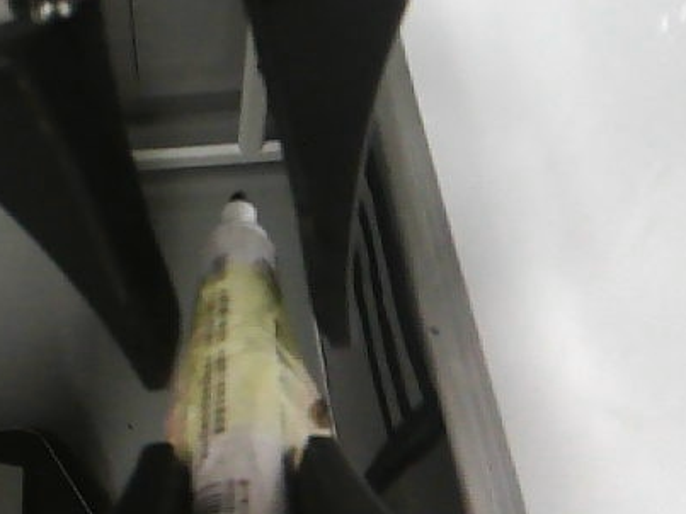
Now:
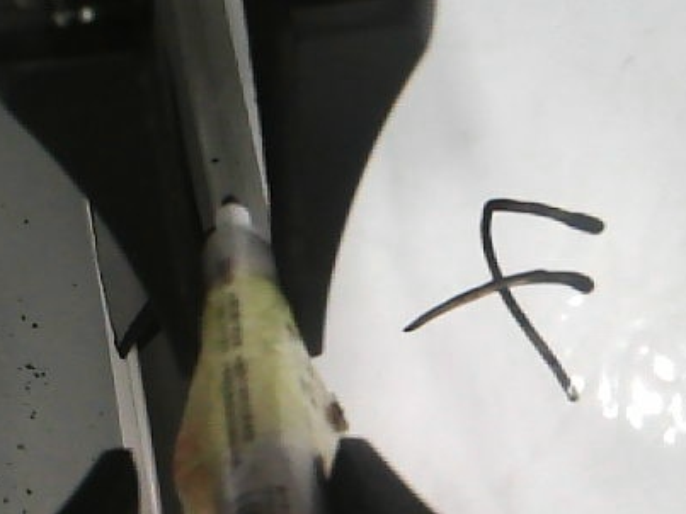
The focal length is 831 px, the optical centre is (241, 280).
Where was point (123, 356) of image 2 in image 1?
hidden
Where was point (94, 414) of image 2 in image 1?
out of view
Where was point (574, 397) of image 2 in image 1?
out of view
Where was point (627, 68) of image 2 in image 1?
out of view
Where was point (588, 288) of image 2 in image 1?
out of view
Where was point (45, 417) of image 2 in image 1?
out of view
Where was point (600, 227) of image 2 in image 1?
out of view
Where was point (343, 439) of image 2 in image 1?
on the gripper
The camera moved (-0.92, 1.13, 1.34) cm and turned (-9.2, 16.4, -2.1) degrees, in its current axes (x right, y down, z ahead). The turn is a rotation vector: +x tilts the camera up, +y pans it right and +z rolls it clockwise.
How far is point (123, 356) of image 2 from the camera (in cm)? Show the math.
Match in image 1: hidden, so can't triangulate
Estimated depth ≈ 65.6 cm
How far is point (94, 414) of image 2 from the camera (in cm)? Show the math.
Match in image 1: out of view, so can't triangulate
Estimated depth ≈ 108.1 cm
